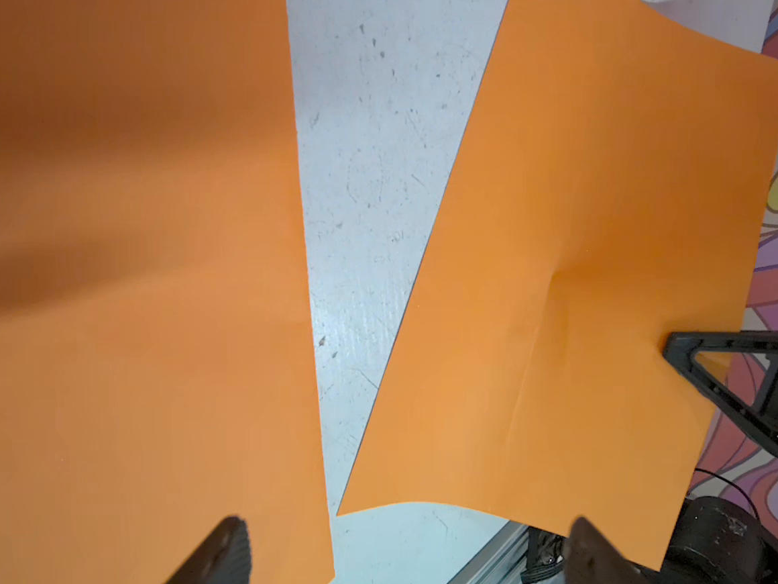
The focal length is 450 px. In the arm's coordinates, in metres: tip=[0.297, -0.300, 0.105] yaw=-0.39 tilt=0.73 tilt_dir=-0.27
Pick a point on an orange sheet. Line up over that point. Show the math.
Orange sheet: pixel (539, 421)
Going straight down, the gripper lands at: (229, 366)
Offset right in the image ≈ 0.177 m
Offset up in the image ≈ -0.100 m
Image right, in the arm's axes = (cos(yaw), sin(yaw)) = (cos(-0.39), sin(-0.39)) = (0.925, -0.380)
Image up, in the arm's axes = (-sin(yaw), cos(yaw)) = (0.380, 0.925)
Move = offset right × image right + offset up × image up = 0.177 × (0.925, -0.380) + (-0.100) × (0.380, 0.925) = (0.126, -0.160) m
New position = tip + move = (0.297, -0.300) + (0.126, -0.160) = (0.423, -0.460) m
Distance to move = √(0.126² + (-0.160)²) = 0.204 m
Lined up to begin with (within 0.02 m)? 0.204 ≥ 0.02, so no
